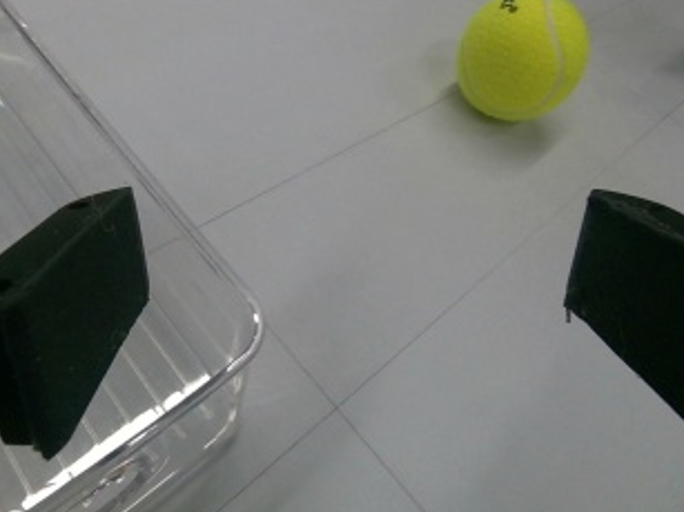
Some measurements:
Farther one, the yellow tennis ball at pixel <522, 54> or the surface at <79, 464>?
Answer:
The yellow tennis ball at pixel <522, 54>
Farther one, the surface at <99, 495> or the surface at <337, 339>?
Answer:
The surface at <337, 339>
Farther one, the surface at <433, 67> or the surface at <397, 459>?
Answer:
The surface at <433, 67>
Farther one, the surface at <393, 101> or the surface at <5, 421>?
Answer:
The surface at <393, 101>
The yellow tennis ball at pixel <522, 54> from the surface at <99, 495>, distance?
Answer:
250mm
